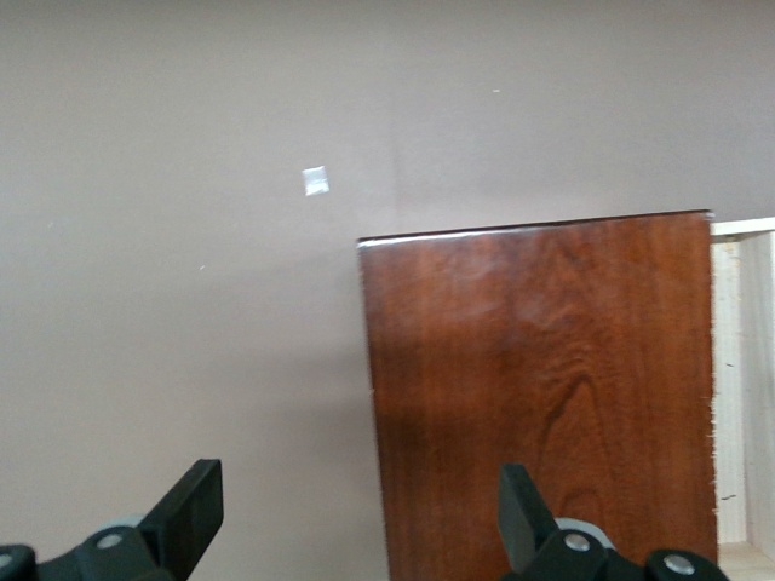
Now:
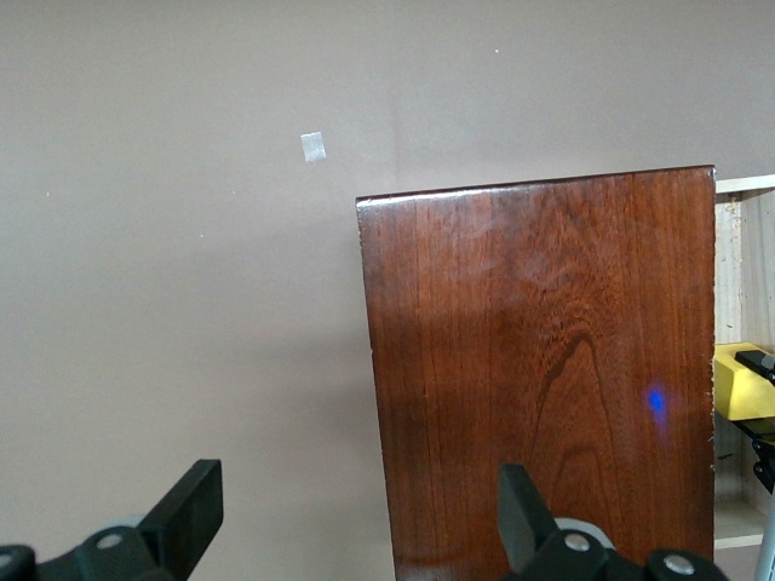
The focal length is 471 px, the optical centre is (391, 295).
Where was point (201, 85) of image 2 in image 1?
[207, 120]
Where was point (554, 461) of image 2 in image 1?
[554, 504]
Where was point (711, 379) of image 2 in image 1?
[711, 421]
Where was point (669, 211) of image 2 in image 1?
[667, 254]
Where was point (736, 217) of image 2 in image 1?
[734, 257]
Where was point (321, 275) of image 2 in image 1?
[321, 307]
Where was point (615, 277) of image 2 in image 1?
[615, 319]
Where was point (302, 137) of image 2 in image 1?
[304, 172]
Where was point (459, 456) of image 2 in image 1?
[459, 498]
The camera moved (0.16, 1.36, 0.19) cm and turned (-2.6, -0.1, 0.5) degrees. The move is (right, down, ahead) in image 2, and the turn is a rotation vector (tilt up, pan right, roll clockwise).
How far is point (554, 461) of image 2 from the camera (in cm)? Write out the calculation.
Match in image 1: (554, 504)
Lens distortion: small
Without the rotation = (554, 504) rotated by (2.6, 0.1, -0.5) degrees = (554, 478)
Parallax in y = 478 - 461 = 17 px
Pixels from centre = 478 - 295 = 183 px
Depth = (focal length · move down - pixels from centre · move ahead) / parallax = (471 · 1.36 - 183 · 0.19) / 17 = (640.56 - 34.77) / 17 = 605.79 / 17 = 35.6 cm
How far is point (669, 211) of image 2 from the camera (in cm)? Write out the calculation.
Match in image 1: (667, 254)
Lens distortion: small
Without the rotation = (667, 254) rotated by (2.6, 0.1, -0.5) degrees = (669, 230)
Parallax in y = 230 - 211 = 19 px
Pixels from centre = 230 - 295 = -65 px
Depth = (focal length · move down - pixels from centre · move ahead) / parallax = (471 · 1.36 - (-65) · 0.19) / 19 = (640.56 - (-12.35)) / 19 = 652.91 / 19 = 34.4 cm
